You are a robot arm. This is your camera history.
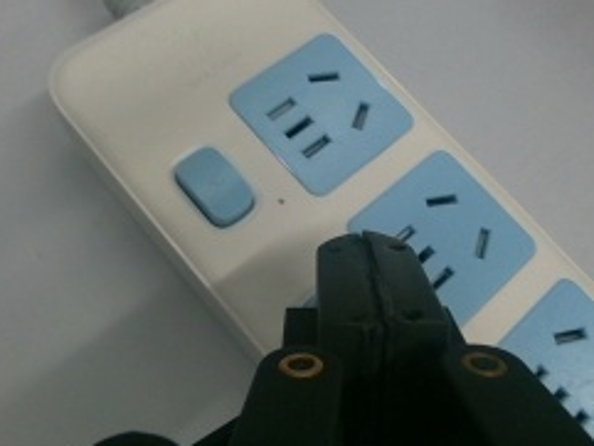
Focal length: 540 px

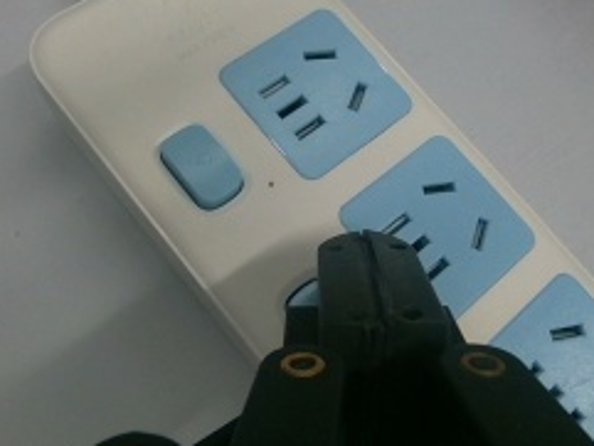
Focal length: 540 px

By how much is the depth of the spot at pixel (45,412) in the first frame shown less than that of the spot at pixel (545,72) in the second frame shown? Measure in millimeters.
43 millimeters.
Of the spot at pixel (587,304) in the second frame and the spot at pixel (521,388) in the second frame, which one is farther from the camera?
The spot at pixel (587,304) in the second frame.
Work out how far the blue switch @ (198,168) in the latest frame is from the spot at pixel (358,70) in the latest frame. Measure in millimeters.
Approx. 45 millimeters.
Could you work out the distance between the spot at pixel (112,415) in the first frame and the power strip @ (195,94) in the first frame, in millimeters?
Approx. 80 millimeters.
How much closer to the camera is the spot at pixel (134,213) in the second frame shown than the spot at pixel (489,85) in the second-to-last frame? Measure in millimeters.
55 millimeters.
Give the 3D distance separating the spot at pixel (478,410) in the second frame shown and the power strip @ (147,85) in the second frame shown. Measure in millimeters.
Approx. 95 millimeters.
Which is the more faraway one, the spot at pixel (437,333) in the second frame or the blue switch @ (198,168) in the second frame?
The blue switch @ (198,168) in the second frame.
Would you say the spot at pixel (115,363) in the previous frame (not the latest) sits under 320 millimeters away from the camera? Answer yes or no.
Yes.
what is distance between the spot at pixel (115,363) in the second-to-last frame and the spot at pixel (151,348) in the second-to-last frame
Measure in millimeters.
Approx. 10 millimeters.
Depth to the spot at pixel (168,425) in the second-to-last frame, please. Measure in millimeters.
Approx. 130 millimeters.
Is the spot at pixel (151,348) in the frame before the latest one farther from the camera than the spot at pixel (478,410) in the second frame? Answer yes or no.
Yes.
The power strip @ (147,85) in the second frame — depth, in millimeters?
Approx. 119 millimeters.
